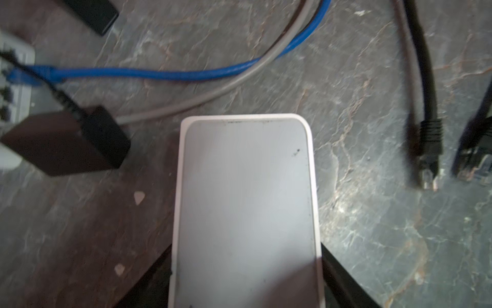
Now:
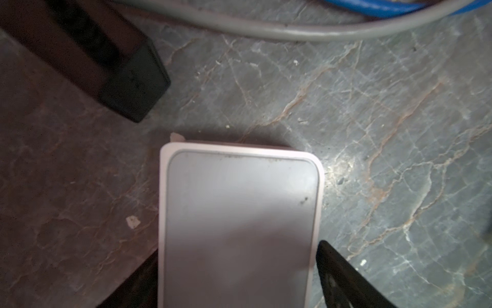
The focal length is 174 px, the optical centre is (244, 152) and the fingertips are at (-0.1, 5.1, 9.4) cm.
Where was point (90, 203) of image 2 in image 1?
[89, 263]
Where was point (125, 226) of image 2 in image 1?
[115, 275]
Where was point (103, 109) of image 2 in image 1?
[90, 193]
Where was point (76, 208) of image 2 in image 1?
[80, 271]
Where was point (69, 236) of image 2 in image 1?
[77, 296]
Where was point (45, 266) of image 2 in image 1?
out of view
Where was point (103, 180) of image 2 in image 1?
[95, 242]
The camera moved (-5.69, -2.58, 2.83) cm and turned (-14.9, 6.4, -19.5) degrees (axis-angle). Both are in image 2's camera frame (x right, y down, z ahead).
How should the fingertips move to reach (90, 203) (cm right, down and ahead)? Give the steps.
Same point in image 1: (89, 263)
Lens distortion: small
Corrected for the turn = (89, 263) rotated by (14.9, -6.4, 19.5) degrees = (44, 157)
Shift in x = 44 − 90 = -46 px
Pixels from centre = 44 − 244 = -200 px
Depth = (focal length × move right − pixels from centre × move ahead) ÷ shift = (174 × (-5.69) − (-200) × 2.83) ÷ (-46) = (-990.06 − (-566)) ÷ (-46) = -424.06 ÷ (-46) = 9.2 cm
Right of the camera ≈ -8.2 cm
Down from the camera ≈ 2.5 cm
Offset = (right, down, depth) − fingertips = (-8.2, 2.5, 9.2) − (-0.1, 5.1, 9.4) = (-8.1, -2.6, -0.2) cm
Would the fingertips close on that exact spot? no
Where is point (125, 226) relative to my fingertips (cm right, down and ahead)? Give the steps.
Same point in image 1: (115, 275)
Lens distortion: small
Corrected for the turn = (115, 275) rotated by (14.9, -6.4, 19.5) degrees = (72, 176)
Shift in x = 72 − 125 = -53 px
Pixels from centre = 72 − 244 = -172 px
Depth = (focal length × move right − pixels from centre × move ahead) ÷ shift = (174 × (-5.69) − (-172) × 2.83) ÷ (-53) = (-990.06 − (-486.76)) ÷ (-53) = -503.3 ÷ (-53) = 9.5 cm
Right of the camera ≈ -6.5 cm
Down from the camera ≈ 3.8 cm
Offset = (right, down, depth) − fingertips = (-6.5, 3.8, 9.5) − (-0.1, 5.1, 9.4) = (-6.4, -1.3, 0.1) cm
Would the fingertips close on that exact spot? no
